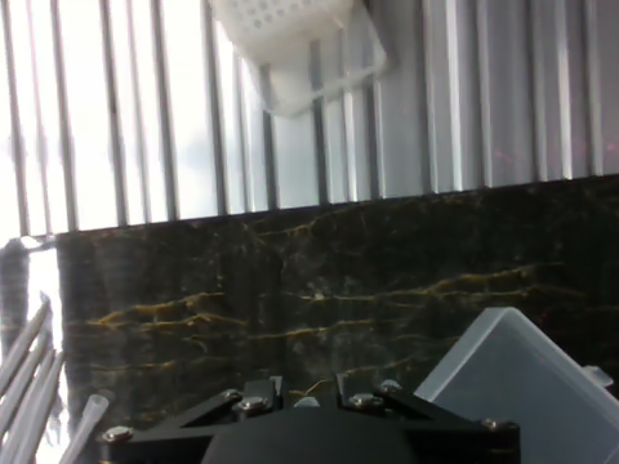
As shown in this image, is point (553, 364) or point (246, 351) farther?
point (246, 351)

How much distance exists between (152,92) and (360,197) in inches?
7.12

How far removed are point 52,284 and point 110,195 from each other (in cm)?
8.6

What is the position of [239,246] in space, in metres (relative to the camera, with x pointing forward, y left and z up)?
(0.455, 0.055, -0.012)

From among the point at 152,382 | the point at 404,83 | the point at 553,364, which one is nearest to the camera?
the point at 553,364

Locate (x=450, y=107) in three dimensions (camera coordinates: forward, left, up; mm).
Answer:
(436, -106, 94)

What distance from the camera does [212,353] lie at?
46.2cm

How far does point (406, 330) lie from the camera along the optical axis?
17.61 inches

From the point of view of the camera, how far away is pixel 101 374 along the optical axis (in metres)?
0.47

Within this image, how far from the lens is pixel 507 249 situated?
43.7 cm

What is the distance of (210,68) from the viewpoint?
1.474ft

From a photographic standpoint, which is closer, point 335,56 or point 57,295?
point 335,56

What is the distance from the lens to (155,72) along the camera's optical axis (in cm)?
45.3

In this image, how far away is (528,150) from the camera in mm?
433

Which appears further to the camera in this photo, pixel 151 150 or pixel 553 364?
pixel 151 150

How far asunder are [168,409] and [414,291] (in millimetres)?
216

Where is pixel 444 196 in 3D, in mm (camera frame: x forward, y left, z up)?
(439, -102, 27)

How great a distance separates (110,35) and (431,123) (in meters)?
0.26

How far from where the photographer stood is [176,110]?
0.45 meters

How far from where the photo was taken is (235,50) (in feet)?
1.47

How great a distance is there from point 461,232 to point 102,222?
0.917ft

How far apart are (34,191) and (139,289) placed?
115mm

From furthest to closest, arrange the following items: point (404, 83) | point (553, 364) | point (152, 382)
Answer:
1. point (152, 382)
2. point (404, 83)
3. point (553, 364)
